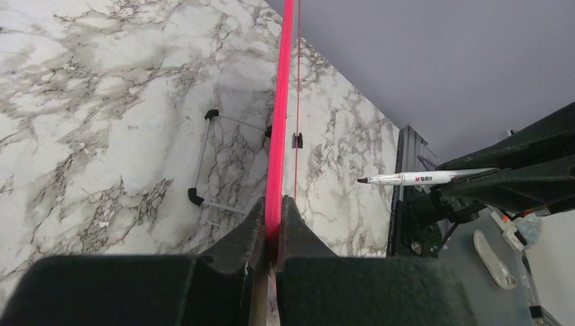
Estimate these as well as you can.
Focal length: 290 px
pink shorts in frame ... false
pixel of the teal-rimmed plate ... not found
